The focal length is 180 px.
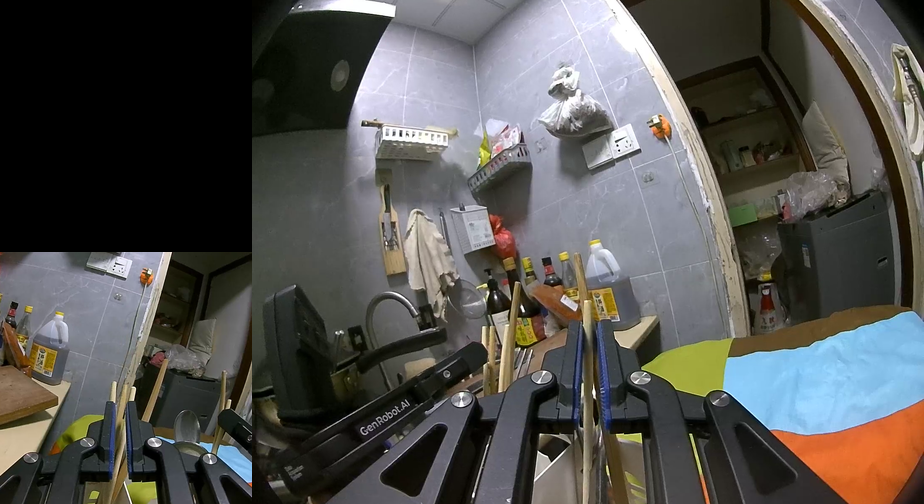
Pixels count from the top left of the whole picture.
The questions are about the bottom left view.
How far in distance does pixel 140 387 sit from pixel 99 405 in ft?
3.00

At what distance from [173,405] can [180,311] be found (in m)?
1.32

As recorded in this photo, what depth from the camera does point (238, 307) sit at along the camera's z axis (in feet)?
4.14

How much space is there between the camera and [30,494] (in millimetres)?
51

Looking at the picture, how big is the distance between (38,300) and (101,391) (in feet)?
1.46

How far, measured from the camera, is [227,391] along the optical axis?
1.24 meters

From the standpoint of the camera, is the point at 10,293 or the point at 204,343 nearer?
the point at 10,293

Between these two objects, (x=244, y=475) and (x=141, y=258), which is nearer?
(x=244, y=475)

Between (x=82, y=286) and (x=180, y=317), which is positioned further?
(x=180, y=317)

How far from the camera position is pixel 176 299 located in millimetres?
1944

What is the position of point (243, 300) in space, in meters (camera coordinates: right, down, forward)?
(1.009, -0.623, 1.203)

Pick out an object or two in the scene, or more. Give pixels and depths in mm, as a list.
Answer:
- metal spoon [188, 426]: 177 mm

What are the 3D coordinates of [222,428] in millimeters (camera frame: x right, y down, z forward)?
(87, 47, 144)

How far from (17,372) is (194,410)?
3.886 ft

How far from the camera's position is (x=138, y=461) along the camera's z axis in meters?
0.08

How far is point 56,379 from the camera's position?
61.0cm

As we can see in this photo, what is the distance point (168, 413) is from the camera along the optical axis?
3.997 ft

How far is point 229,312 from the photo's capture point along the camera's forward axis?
1.38 meters
